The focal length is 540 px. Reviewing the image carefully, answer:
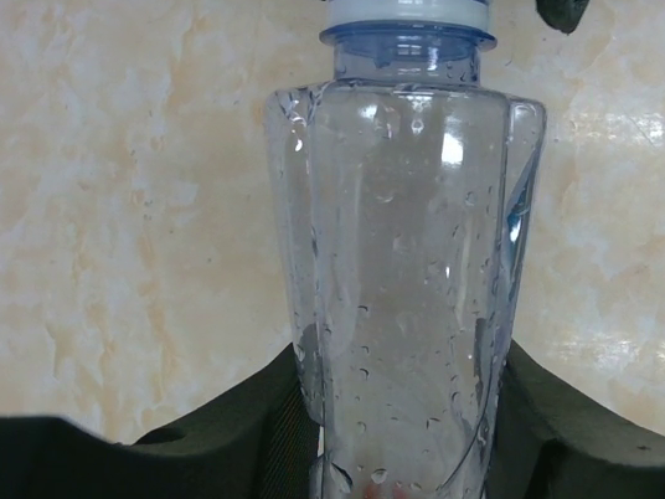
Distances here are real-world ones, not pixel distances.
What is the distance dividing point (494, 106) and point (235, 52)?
219 millimetres

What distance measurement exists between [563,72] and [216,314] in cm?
19.3

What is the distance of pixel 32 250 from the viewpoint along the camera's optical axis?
30.1 cm

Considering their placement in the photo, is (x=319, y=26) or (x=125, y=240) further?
(x=125, y=240)

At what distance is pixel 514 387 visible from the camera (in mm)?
98

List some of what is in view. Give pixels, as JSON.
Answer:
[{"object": "small clear plastic bottle", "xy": [405, 252]}]

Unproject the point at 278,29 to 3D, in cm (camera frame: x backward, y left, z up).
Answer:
(-27.0, 2.5, 10.7)

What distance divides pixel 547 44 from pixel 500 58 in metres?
0.021

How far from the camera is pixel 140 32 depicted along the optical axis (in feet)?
0.965

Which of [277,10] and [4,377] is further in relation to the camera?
[4,377]

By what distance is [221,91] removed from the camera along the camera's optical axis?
27.6 cm

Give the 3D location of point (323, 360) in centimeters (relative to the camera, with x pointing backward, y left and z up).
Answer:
(-9.2, 0.1, -1.9)

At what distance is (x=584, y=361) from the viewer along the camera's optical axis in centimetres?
21.0

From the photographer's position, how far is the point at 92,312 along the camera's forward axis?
28.6cm

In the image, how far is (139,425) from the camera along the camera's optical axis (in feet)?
0.888

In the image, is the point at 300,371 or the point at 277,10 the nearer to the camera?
the point at 300,371

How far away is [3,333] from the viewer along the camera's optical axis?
0.987ft

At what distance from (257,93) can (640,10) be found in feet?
0.584
